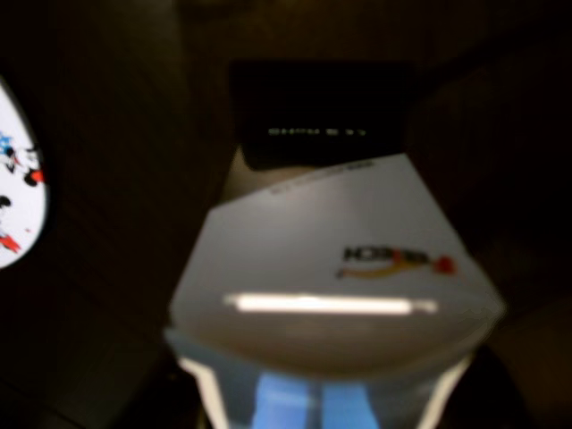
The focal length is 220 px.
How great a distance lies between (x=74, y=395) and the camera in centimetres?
20.5

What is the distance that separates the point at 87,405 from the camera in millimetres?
215

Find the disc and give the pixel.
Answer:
(14, 206)

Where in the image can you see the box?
[332, 269]
